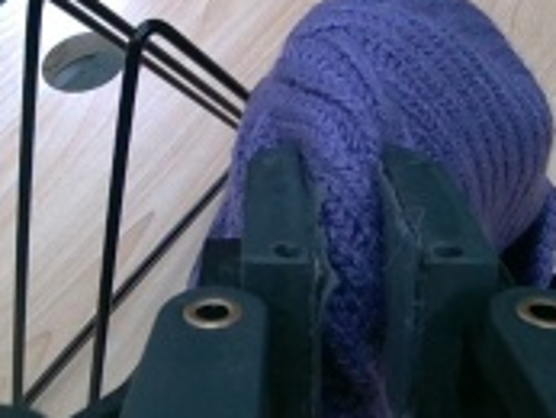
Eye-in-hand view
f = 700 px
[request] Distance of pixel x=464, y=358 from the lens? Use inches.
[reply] Depth: 3.2 in.
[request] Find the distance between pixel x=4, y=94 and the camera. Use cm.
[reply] It's about 38.3 cm away.
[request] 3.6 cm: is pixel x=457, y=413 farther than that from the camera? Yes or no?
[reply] yes
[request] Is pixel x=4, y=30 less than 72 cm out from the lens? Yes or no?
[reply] yes
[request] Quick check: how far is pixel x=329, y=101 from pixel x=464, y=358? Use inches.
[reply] About 2.0 in apart.
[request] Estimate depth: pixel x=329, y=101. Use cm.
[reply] I'd estimate 11.4 cm.
